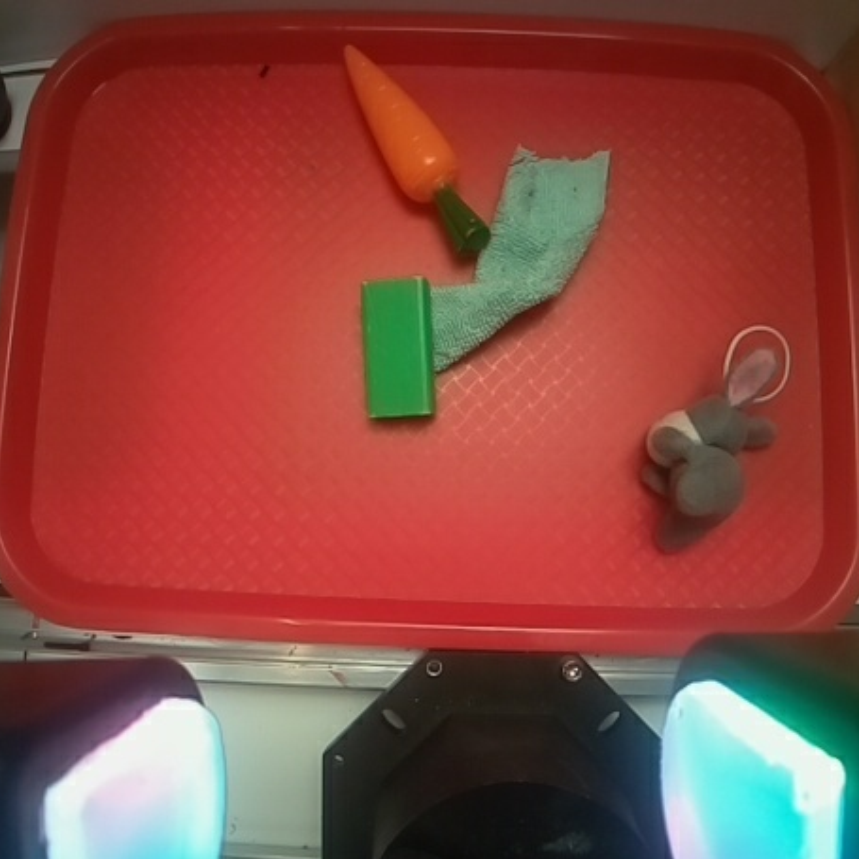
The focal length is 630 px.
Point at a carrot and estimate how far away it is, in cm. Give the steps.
Position in the image: (421, 159)
Edge pixels: (387, 161), (441, 133)
Apparent size = √((441 − 387)² + (161 − 133)²) = 61 px
True size ≈ 2.9 cm
Distance from the camera = focal length × true size ÷ apparent size = 630 × 2.9 ÷ 61 = 30.0 cm
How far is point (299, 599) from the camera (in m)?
0.296
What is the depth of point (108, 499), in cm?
30.4
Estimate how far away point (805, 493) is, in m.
0.297
